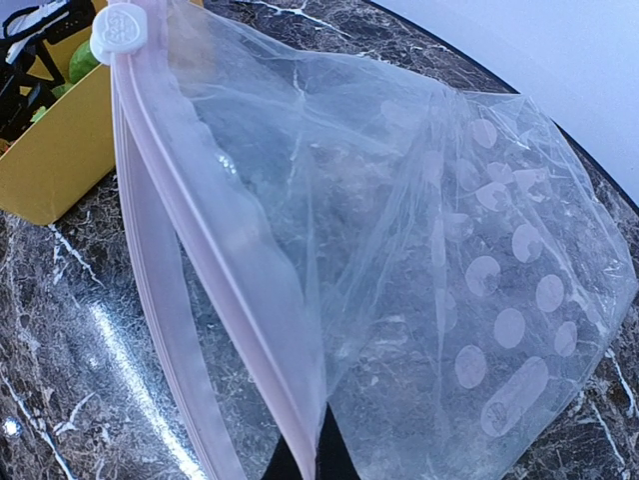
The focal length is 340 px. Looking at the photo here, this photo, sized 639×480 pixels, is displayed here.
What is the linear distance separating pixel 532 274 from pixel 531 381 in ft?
0.290

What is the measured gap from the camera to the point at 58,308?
0.881ft

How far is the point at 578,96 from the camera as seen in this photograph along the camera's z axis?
0.270m

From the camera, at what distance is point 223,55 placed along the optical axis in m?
0.353

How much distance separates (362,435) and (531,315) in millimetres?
163

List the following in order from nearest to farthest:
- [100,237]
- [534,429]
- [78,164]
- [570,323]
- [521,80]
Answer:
[534,429], [570,323], [78,164], [100,237], [521,80]

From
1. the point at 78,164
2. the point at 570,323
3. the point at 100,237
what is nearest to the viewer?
the point at 570,323

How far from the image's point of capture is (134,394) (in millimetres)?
236

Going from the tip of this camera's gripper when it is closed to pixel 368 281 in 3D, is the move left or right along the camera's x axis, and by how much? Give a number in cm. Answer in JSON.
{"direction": "right", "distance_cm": 4.4}

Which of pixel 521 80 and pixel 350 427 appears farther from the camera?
pixel 521 80

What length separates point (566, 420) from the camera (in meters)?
0.196

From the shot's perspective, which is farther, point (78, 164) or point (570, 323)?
point (78, 164)

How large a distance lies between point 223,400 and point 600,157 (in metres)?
0.457

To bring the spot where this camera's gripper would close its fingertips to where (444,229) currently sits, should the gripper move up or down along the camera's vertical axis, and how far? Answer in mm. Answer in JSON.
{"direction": "up", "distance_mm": 61}

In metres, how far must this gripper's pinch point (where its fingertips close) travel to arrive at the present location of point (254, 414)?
0.158

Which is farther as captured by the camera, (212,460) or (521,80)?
(521,80)

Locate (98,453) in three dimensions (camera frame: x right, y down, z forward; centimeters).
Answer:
(-18.3, 18.3, 21.6)

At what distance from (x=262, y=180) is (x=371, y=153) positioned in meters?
0.099

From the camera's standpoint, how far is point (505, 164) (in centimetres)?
28.3

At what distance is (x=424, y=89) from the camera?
322 mm

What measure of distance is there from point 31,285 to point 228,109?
0.934 feet

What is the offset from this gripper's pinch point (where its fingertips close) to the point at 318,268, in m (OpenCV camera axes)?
(0.006, -0.031, 0.167)

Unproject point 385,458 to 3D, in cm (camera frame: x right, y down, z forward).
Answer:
(5.4, 15.5, 20.7)

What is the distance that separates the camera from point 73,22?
0.717ft

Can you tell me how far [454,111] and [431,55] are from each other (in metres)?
0.096

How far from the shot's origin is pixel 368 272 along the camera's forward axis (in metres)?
0.257

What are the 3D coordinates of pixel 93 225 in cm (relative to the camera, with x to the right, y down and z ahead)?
(-21.9, -1.5, 29.9)
